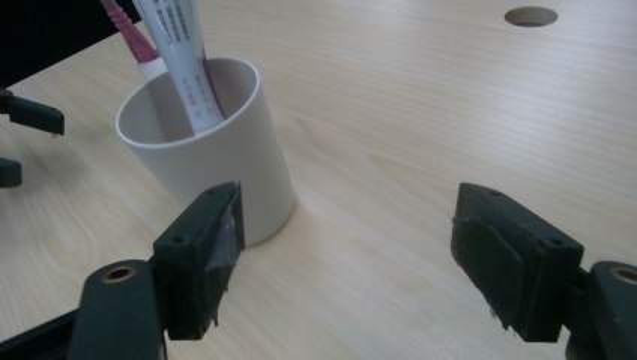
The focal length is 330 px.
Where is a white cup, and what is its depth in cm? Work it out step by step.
Pixel: (233, 153)
Edge pixels: (154, 175), (276, 138)
Size in the image = √((276 − 154)² + (175 − 138)²) = 127 px
Real size ≈ 6.4 cm
Depth = focal length × real size ÷ size in the image = 330 × 6.4 ÷ 127 = 16.6 cm
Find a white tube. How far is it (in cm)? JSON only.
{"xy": [169, 15], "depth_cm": 14.5}
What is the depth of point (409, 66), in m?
0.324
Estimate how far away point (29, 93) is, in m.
0.433
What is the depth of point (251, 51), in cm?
40.0
